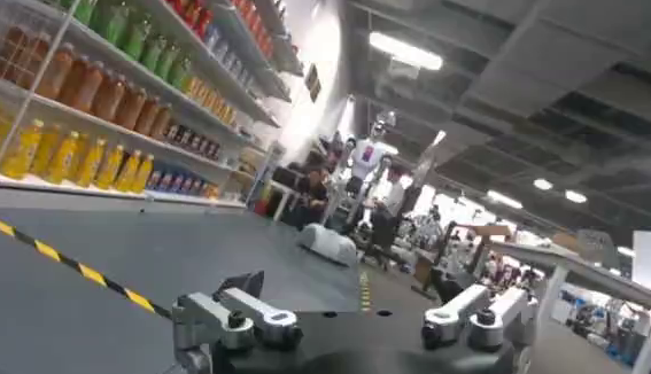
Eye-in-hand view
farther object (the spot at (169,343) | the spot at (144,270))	spot at (144,270)
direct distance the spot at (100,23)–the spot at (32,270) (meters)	1.09
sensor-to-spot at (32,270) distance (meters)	1.10
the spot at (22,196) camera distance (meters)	1.56
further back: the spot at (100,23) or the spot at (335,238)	spot at (335,238)
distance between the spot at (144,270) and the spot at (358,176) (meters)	3.15
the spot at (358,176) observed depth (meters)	4.41
